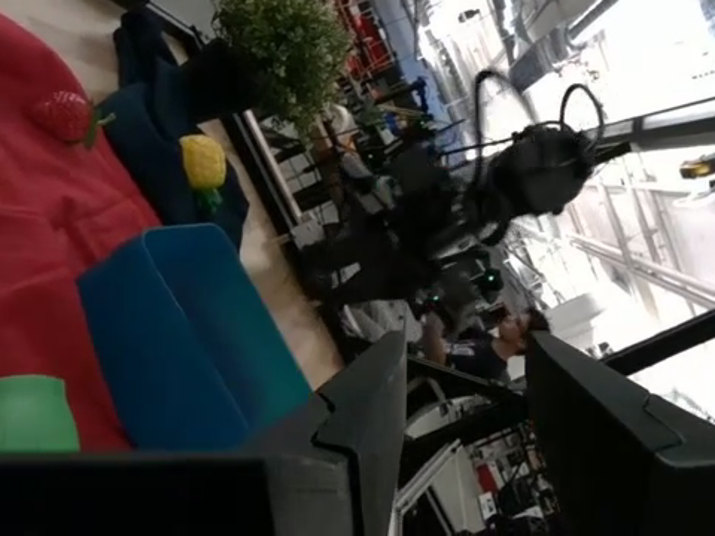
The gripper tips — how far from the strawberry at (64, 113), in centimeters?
about 37 cm
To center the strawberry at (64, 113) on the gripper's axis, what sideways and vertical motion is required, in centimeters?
left: 26 cm / up: 5 cm
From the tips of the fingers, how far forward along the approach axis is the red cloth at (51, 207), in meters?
about 0.19 m
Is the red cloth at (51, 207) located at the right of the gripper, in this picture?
no
